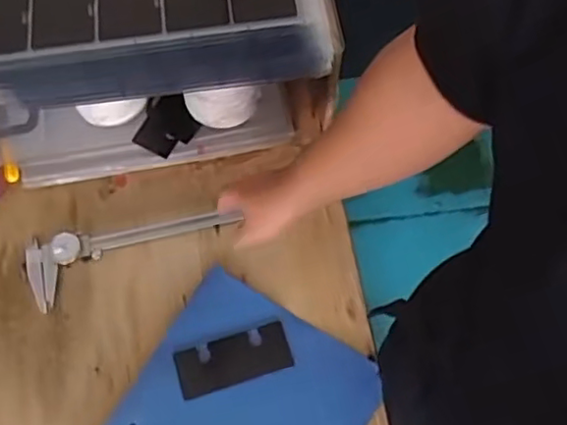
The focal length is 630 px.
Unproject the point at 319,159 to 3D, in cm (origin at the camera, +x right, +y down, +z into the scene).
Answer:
(3.1, -4.6, 54.1)

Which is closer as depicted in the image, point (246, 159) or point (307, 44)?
point (307, 44)

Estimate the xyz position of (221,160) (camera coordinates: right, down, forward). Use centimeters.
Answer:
(-8.1, -6.8, 81.0)

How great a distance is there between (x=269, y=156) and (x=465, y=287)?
451 millimetres

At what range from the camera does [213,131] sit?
2.617 ft

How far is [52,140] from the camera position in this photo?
2.579ft

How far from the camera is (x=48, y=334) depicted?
739 mm

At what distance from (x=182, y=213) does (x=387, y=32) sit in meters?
0.579

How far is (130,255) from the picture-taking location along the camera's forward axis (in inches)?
30.40

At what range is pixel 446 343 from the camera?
1.442 feet

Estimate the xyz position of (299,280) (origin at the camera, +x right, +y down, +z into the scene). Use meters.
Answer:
(0.018, 0.080, 0.771)

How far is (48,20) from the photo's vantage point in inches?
26.69

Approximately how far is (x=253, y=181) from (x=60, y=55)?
23.0 cm

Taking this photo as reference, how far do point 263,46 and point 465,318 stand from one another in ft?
0.992

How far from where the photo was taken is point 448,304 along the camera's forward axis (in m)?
0.429

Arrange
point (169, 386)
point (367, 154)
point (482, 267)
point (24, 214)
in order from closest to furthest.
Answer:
point (482, 267) → point (367, 154) → point (169, 386) → point (24, 214)

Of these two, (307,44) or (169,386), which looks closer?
(307,44)

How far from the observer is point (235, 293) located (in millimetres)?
752

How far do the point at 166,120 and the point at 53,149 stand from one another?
0.149m

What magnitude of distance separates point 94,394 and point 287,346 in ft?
0.746

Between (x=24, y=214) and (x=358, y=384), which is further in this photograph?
(x=24, y=214)

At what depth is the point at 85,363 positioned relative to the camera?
740mm

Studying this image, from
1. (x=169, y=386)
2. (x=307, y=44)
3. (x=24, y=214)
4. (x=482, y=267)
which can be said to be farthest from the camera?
(x=24, y=214)
